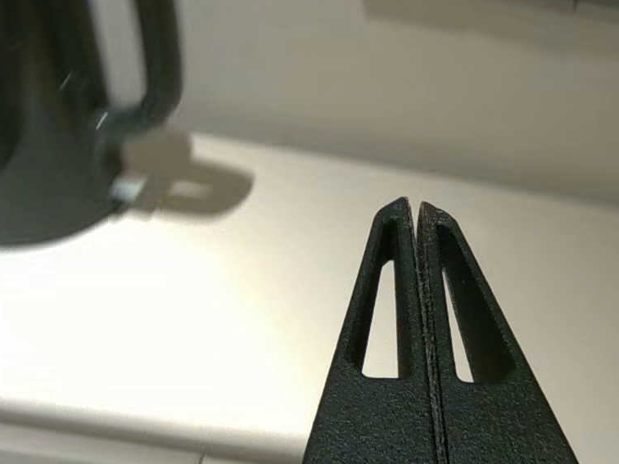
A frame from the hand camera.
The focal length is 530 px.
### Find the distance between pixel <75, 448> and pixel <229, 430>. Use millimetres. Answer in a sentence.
In the real scene, pixel <75, 448> and pixel <229, 430> are separated by 86 mm, point to point.

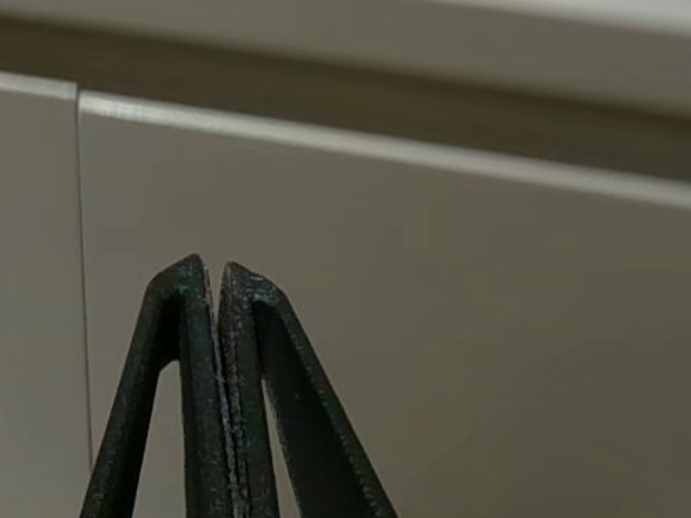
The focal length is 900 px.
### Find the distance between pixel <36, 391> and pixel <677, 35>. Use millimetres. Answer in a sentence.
In the real scene, pixel <36, 391> and pixel <677, 35> are separated by 262 mm, point to point.

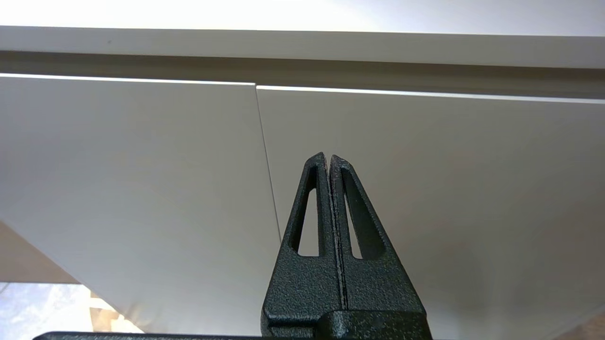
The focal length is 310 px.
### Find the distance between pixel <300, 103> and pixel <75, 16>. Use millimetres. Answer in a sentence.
In the real scene, pixel <300, 103> and pixel <75, 16> are separated by 206 mm, point to point.

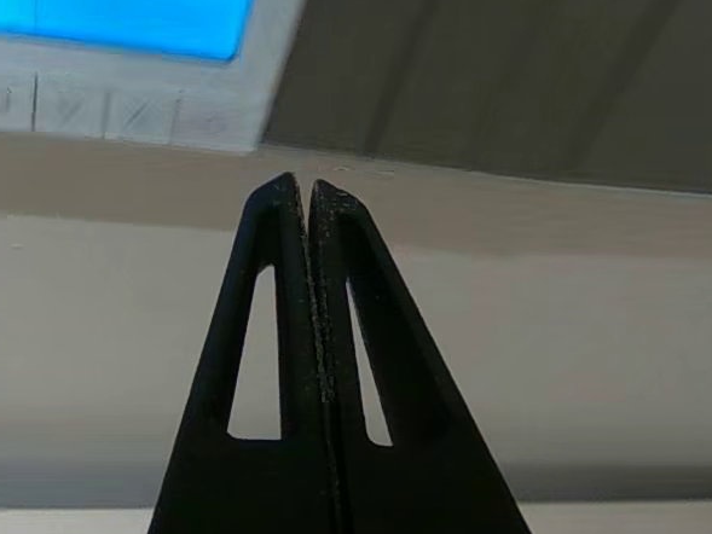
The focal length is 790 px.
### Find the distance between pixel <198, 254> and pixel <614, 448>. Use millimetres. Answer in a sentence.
In the real scene, pixel <198, 254> and pixel <614, 448> are separated by 249 mm, point to point.

